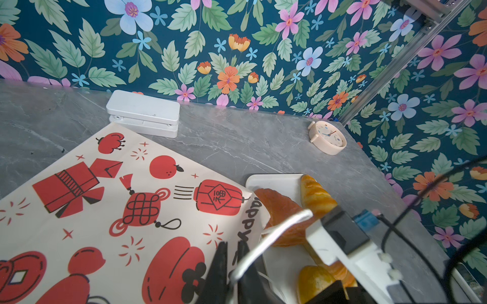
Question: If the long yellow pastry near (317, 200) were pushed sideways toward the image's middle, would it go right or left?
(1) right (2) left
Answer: 2

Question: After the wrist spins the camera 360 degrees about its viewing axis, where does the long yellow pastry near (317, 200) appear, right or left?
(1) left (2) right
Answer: 2

